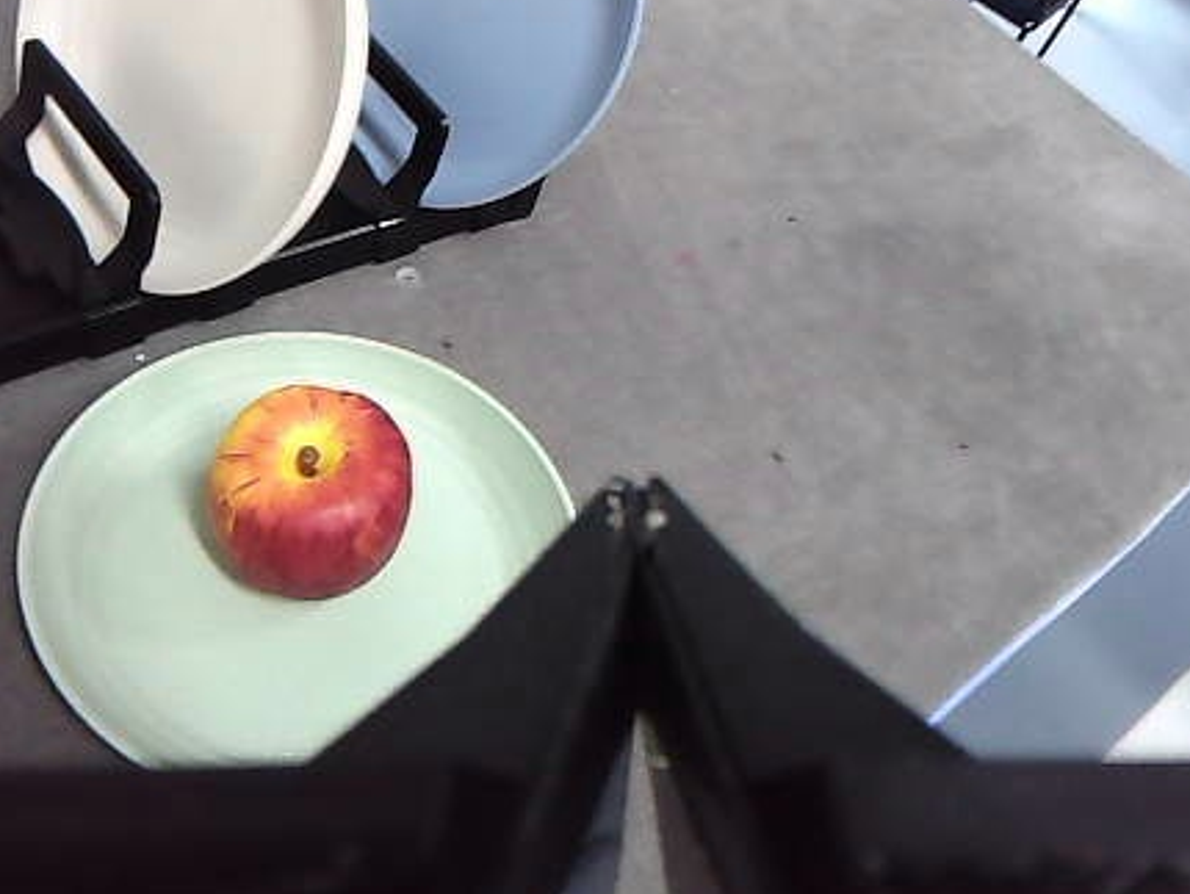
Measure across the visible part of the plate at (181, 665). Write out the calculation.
True span ≈ 19.7 cm
Endpoints: (61, 694), (458, 374)
Span in the image = √((458 − 61)² + (694 − 374)²) = 510 px
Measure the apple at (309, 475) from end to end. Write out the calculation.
True span ≈ 7.5 cm
Endpoints: (309, 386), (309, 596)
Span in the image = 596 − 386 = 210 px
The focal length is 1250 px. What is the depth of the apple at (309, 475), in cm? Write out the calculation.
Depth = focal length × true span ÷ span in the image = 1250 × 7.5 ÷ 210 = 44.6 cm
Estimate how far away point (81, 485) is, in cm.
45.5
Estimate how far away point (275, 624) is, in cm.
45.5
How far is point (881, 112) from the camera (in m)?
0.841
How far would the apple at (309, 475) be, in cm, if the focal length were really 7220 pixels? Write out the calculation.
Depth = focal length × true span ÷ span in the image = 7220 × 7.5 ÷ 210 = 257.9 cm
